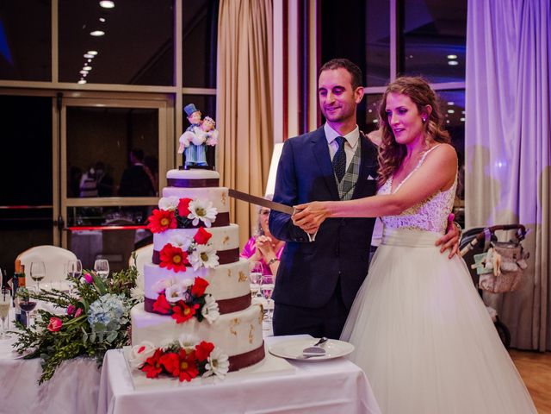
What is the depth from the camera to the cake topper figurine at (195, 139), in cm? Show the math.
Edge pixels: (194, 104), (184, 167)
True span across the line of sight: about 19.8 cm
Span in the image = sqrt((194 - 184)^2 + (167 - 104)^2) = 64 px
Focal length: about 690 px
Distance from the camera = focal length * true span / span in the image = 690 * 19.8 / 64 = 213.5 cm
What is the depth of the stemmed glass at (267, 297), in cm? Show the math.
Edge pixels: (267, 275), (266, 319)
True span across the line of sight: about 19.5 cm
Span in the image = sqrt((267 - 266)^2 + (319 - 275)^2) = 44 px
Distance from the camera = focal length * true span / span in the image = 690 * 19.5 / 44 = 305.8 cm
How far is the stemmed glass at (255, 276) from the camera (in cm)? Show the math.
Edge pixels: (255, 261), (256, 296)
True span across the line of sight: about 16.2 cm
Span in the image = sqrt((256 - 255)^2 + (296 - 261)^2) = 35 px
Distance from the camera = focal length * true span / span in the image = 690 * 16.2 / 35 = 319.4 cm
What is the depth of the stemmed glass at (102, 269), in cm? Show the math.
Edge pixels: (102, 258), (102, 278)
True span across the line of sight: about 9.4 cm
Span in the image = 278 - 258 = 20 px
Distance from the camera = focal length * true span / span in the image = 690 * 9.4 / 20 = 324.3 cm
